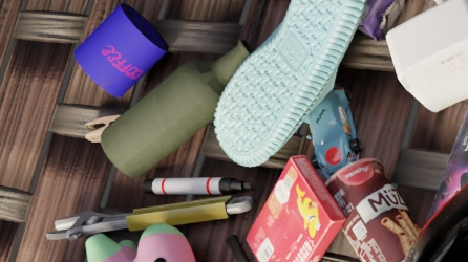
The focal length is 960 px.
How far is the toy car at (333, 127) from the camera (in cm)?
104.2
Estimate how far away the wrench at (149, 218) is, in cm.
112.1
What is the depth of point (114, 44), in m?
1.155
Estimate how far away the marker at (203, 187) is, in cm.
111.5
